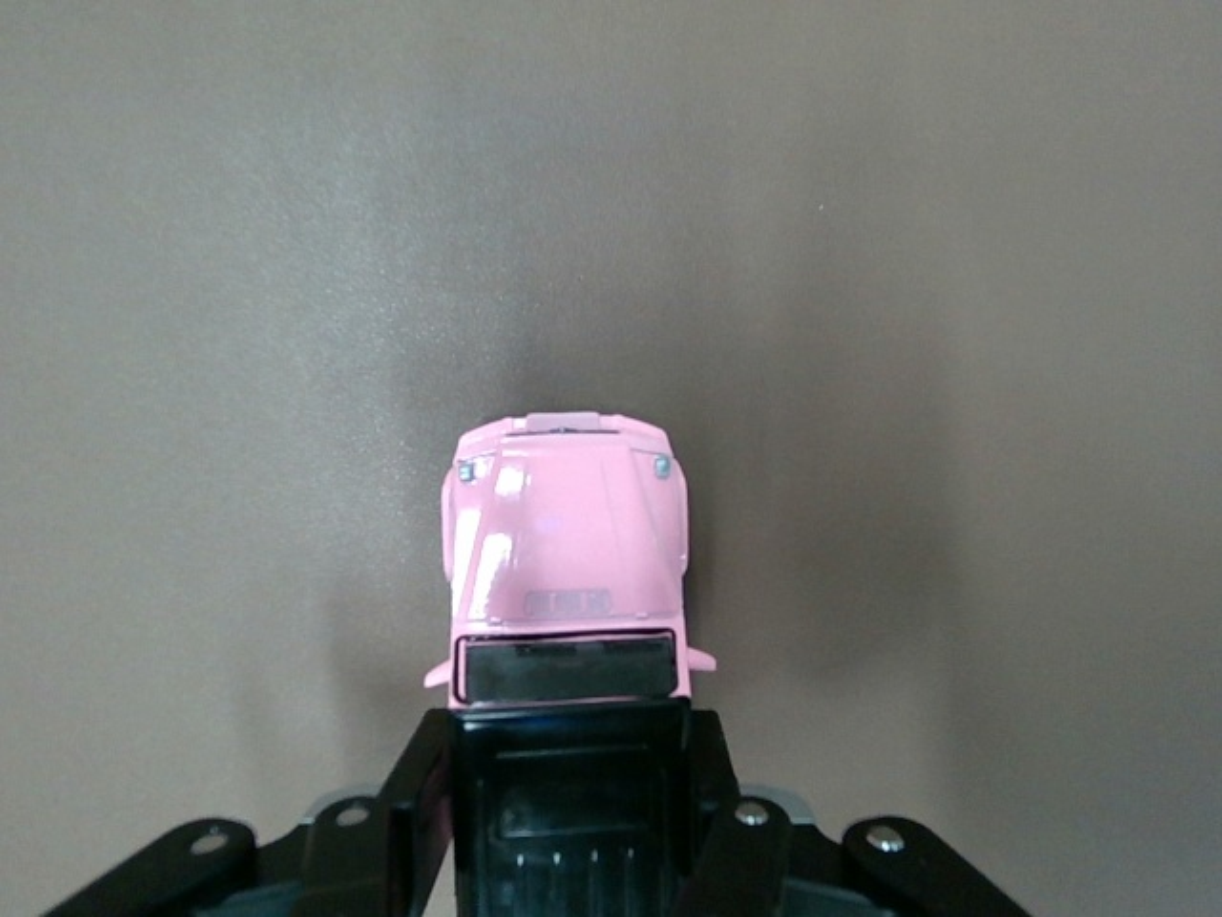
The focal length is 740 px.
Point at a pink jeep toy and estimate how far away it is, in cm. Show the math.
Position in the image: (562, 505)
Edges: (556, 413), (571, 699)
Span in pixels = sqrt((571 - 556)^2 + (699 - 413)^2) = 286 px
Real span ≈ 5.7 cm
Distance from the camera = focal length * real span / span in pixels = 740 * 5.7 / 286 = 14.7 cm
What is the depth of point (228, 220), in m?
0.16
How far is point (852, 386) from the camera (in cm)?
17.6
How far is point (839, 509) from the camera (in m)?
0.18
